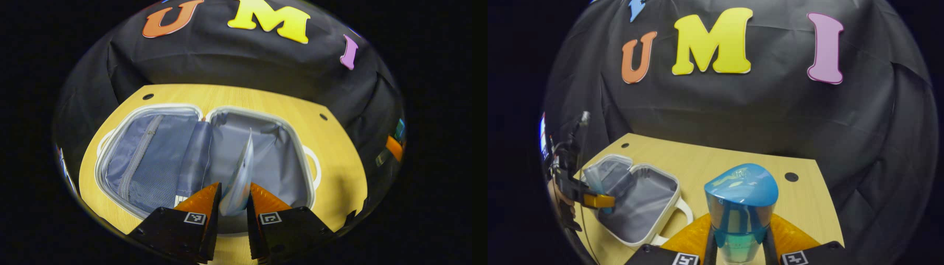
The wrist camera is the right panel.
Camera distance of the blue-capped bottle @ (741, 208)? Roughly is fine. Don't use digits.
eight centimetres
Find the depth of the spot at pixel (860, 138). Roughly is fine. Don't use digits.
fifty-six centimetres
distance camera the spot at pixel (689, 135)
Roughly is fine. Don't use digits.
eighty centimetres
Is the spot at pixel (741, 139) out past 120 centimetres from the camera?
no
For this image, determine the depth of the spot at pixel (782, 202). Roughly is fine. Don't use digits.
forty-five centimetres
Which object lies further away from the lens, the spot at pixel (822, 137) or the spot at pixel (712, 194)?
the spot at pixel (822, 137)
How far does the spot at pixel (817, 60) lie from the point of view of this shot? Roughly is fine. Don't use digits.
fifty centimetres
